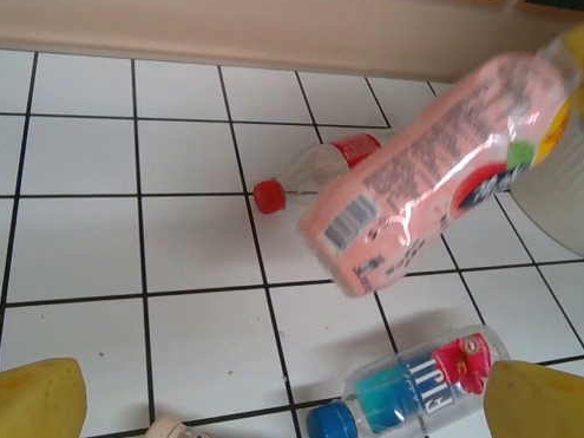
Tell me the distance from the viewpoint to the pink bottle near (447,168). 24.3cm.
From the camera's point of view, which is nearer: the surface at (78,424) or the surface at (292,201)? The surface at (78,424).
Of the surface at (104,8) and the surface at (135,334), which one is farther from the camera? The surface at (104,8).
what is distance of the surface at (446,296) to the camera 44.3cm.
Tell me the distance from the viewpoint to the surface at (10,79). 45.8cm.
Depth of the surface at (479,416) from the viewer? 38.1cm.
